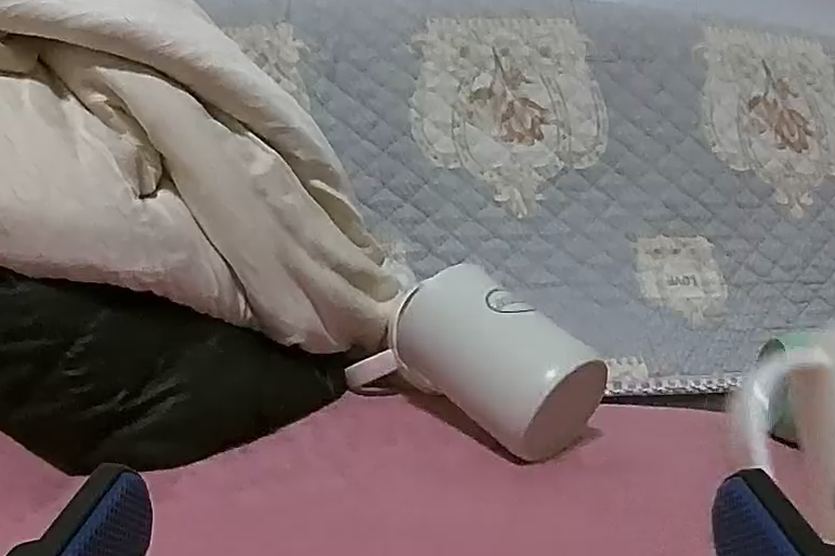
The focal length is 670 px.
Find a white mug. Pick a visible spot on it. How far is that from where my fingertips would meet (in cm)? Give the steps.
Where the fingertips would meet: pixel (423, 451), depth ≈ 13.1 cm
White mug: pixel (462, 339), depth ≈ 38.1 cm
Ahead = object depth − fingertip depth = 38.1 − 13.1 = 25.0 cm
Right of the fingertips ≈ 2.2 cm
Down from the fingertips ≈ 0.0 cm
Distance = √(ahead² + right² + down²) = √(25.0² + 2.2² + 0.0²) = 25.1 cm
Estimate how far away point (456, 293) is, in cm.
39.6
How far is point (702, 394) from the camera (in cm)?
52.4
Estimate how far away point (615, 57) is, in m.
0.618
